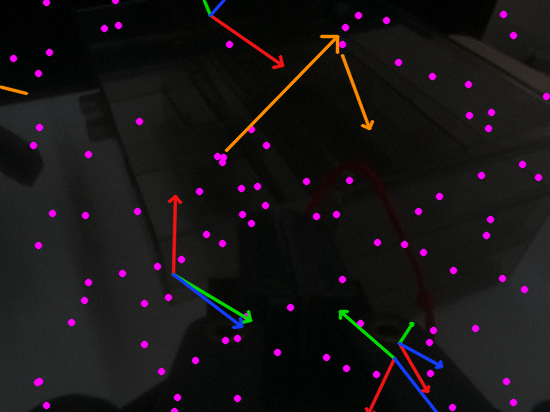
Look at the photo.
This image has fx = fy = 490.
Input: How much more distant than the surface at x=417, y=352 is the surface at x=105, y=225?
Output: 9.3 inches
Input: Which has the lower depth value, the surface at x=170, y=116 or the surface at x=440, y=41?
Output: the surface at x=440, y=41
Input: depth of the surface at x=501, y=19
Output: 92.6 inches
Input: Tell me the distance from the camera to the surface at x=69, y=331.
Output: 9.8 inches
